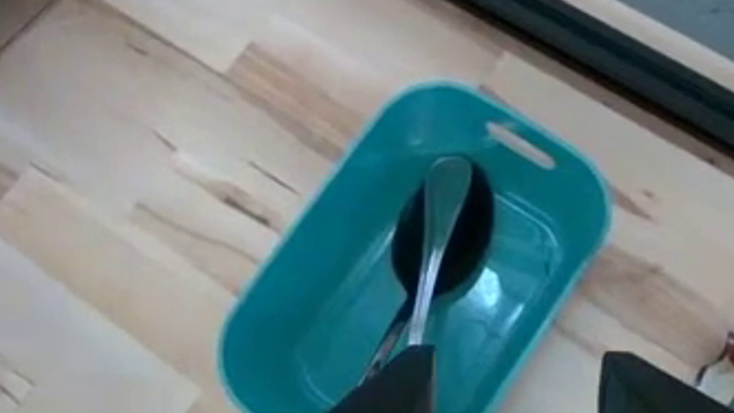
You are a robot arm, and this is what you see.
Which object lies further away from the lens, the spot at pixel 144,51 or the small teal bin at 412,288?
the spot at pixel 144,51
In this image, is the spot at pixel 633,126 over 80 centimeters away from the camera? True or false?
false
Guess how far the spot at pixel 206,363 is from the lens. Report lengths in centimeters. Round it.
around 34 centimeters
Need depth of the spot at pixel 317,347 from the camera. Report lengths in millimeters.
around 326 millimeters
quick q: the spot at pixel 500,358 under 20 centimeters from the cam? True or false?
false
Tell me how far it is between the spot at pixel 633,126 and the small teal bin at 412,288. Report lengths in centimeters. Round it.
around 13 centimeters
